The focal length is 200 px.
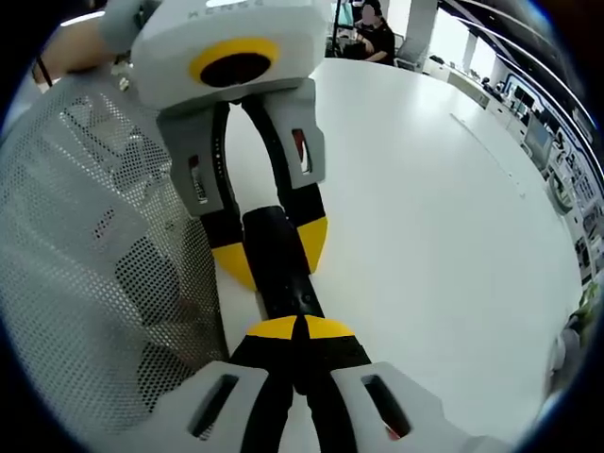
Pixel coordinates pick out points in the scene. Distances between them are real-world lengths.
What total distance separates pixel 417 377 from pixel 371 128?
1.059 feet

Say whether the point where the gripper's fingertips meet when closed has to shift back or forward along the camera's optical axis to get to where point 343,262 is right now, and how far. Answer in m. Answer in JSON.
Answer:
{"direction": "forward", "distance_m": 0.034}

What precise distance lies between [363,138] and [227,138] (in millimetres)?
195

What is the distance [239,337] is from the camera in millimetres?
129

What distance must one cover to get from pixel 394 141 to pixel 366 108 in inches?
4.36

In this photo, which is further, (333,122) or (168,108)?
(333,122)

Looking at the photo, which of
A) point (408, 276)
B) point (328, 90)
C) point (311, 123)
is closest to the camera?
point (311, 123)

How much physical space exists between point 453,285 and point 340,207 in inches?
5.61

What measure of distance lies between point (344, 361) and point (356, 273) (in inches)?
3.96

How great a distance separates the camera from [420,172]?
0.223 m

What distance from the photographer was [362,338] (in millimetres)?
129

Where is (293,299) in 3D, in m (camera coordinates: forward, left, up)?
(0.134, 0.005, -0.052)

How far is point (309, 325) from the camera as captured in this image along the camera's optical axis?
0.092 meters

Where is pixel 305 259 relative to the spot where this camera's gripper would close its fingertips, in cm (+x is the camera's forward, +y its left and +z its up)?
(1.7, 0.8, 3.1)

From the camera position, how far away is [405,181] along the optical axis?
212 millimetres

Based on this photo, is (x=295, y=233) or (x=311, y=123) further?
(x=295, y=233)

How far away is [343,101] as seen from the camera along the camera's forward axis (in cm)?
32.1

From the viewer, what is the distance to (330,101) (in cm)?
31.8

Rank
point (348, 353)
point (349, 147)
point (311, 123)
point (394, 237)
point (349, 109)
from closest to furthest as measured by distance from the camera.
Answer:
point (348, 353) → point (311, 123) → point (394, 237) → point (349, 147) → point (349, 109)

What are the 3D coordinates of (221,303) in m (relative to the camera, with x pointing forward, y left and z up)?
(0.143, 0.063, -0.062)

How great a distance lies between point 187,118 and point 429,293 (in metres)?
0.221

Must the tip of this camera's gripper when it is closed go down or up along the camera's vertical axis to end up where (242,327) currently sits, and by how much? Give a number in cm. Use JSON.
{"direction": "down", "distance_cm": 2.2}

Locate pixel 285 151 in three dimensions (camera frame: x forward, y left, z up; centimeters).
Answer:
(10.9, 0.8, 4.3)

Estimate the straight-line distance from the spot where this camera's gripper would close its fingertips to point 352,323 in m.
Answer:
0.035

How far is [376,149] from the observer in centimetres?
24.2

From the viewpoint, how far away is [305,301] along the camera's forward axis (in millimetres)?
134

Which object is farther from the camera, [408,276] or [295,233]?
[408,276]
